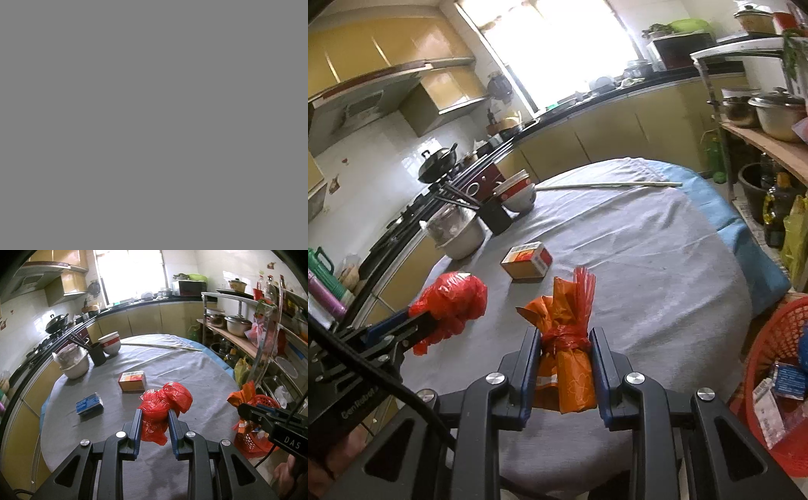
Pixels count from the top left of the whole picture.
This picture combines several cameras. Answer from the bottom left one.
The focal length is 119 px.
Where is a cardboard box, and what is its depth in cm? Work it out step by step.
Pixel: (132, 381)
Edge pixels: (130, 371), (132, 391)
Apparent size = sqrt((132 - 130)**2 + (391 - 371)**2) = 20 px
Actual size ~ 6.6 cm
Depth = focal length * actual size / apparent size = 119 * 6.6 / 20 = 39.3 cm
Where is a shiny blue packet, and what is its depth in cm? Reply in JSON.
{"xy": [89, 404], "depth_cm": 32.6}
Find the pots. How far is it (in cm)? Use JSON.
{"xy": [238, 325], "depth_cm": 59.7}
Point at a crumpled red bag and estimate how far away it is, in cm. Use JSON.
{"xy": [164, 404], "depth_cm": 12.2}
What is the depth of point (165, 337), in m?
0.684
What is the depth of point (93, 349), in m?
0.507
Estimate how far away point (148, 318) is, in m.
1.412
